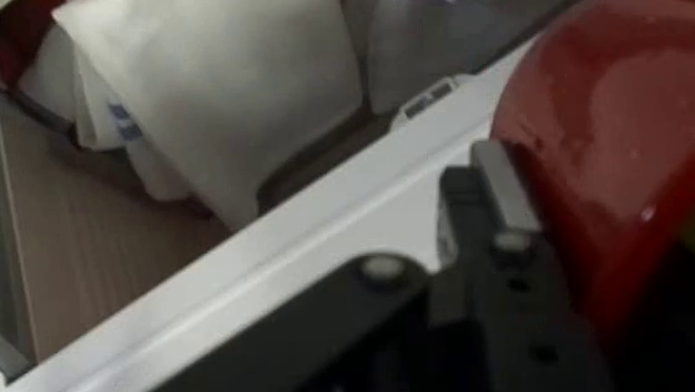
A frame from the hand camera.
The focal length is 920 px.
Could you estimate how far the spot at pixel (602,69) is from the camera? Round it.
Roughly 14 cm.
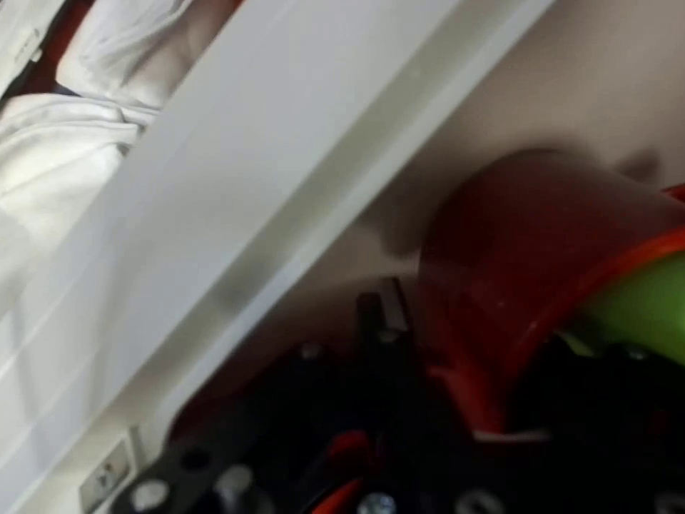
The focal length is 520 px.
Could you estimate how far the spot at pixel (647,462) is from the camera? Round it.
Roughly 8 cm.
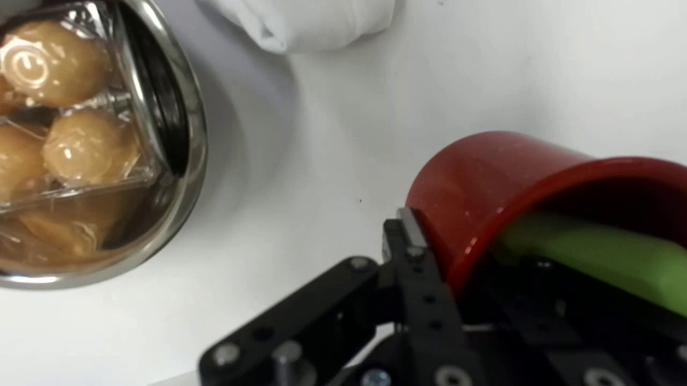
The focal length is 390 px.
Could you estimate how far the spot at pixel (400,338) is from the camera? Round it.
Roughly 9 cm.
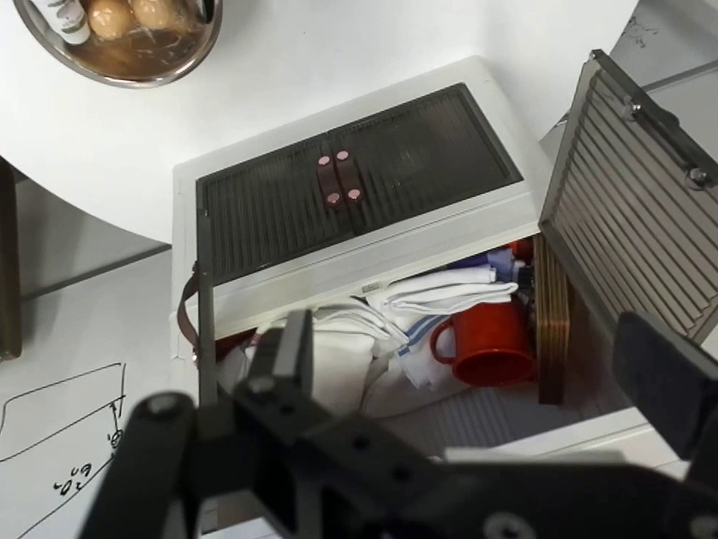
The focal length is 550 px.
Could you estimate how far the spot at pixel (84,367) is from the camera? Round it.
Roughly 103 cm.
